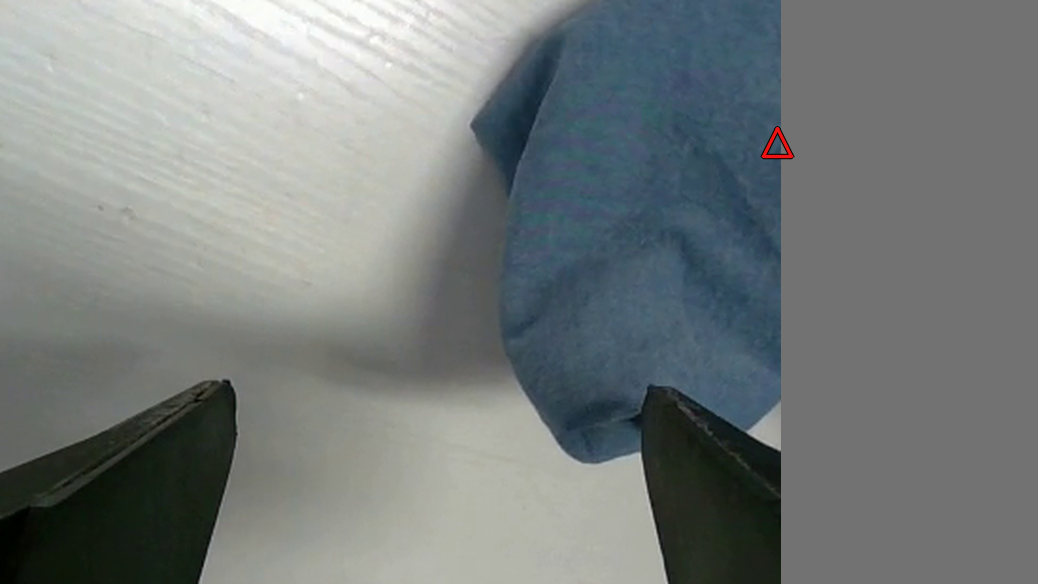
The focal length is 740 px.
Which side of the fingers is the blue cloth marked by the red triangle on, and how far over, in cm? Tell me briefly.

Looks like 10.6 cm right.

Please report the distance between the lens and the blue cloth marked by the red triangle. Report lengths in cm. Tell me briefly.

Somewhere near 23.7 cm.

